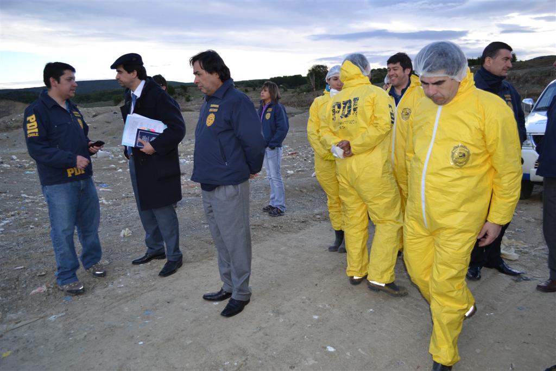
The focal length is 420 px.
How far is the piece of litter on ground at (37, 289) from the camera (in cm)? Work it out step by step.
Edge pixels: (30, 294), (47, 287)
True size: about 19.4 cm
Size in the image = sqrt((47 - 30)^2 + (294 - 287)^2) = 18 px
Distance = focal length * true size / size in the image = 420 * 19.4 / 18 = 452.7 cm
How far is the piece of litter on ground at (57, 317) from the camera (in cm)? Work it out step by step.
Edge pixels: (48, 320), (63, 313)
True size: about 16.1 cm
Size in the image = sqrt((63 - 48)^2 + (320 - 313)^2) = 17 px
Distance = focal length * true size / size in the image = 420 * 16.1 / 17 = 397.8 cm
